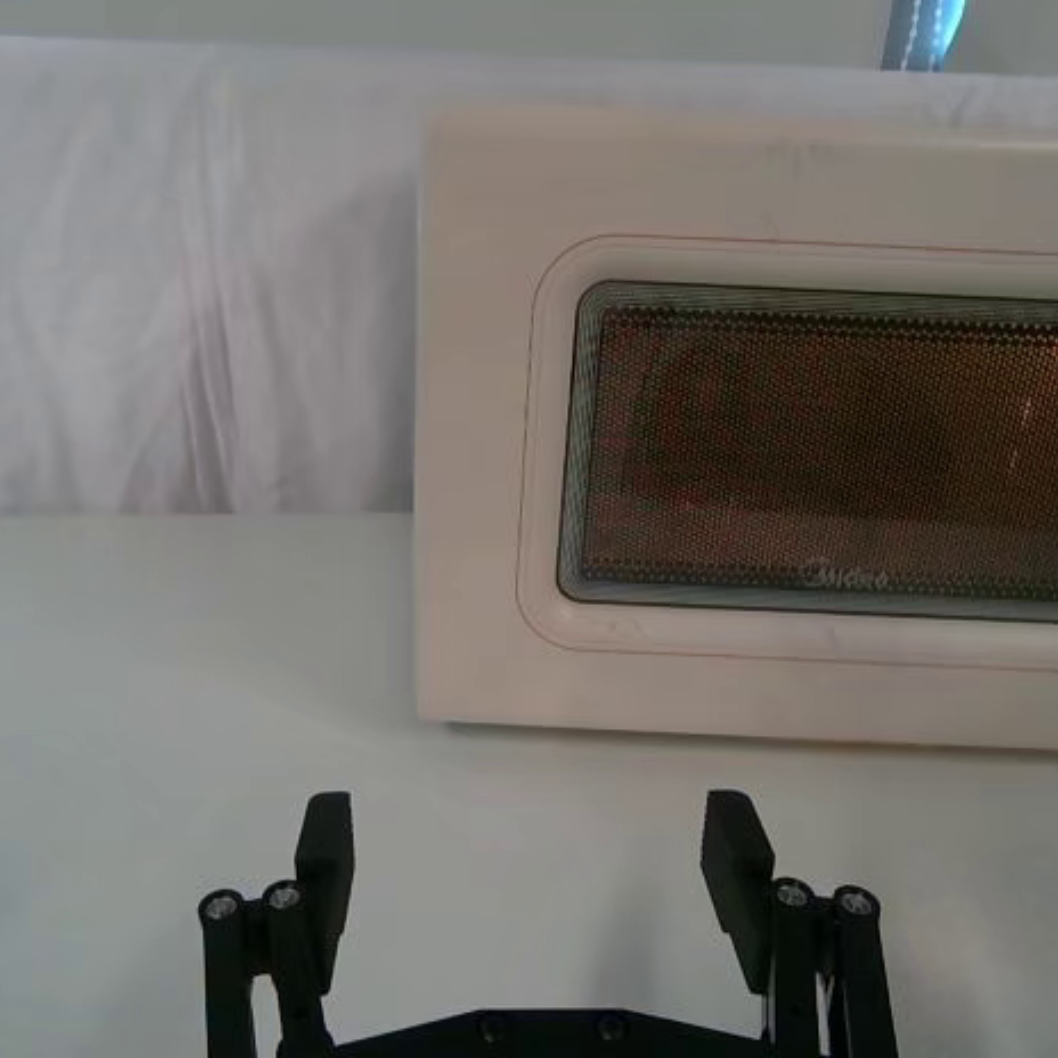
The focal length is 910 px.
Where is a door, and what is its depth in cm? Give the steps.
Position in the image: (482, 420)
Edges: (798, 739), (822, 133)
Size in pixels = √((822 − 798)² + (739 − 133)²) = 606 px
Physical size ≈ 24.0 cm
Distance from the camera = focal length × physical size / size in pixels = 910 × 24.0 / 606 = 36.0 cm
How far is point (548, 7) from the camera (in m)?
0.814
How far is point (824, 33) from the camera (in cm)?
83.7
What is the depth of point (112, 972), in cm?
28.8
